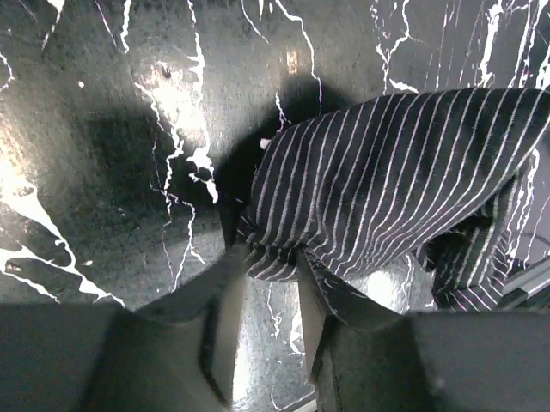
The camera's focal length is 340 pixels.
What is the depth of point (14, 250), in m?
0.124
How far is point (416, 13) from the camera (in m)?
0.169
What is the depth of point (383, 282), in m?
0.241
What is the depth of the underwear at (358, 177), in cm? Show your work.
Actual span ≈ 10.2 cm
Endpoints: (261, 163), (511, 201)
Span in the image = √((511 - 261)² + (201 - 163)²) = 253 px
Distance from the camera = focal length · actual span / span in the image = 340 · 10.2 / 253 = 13.7 cm
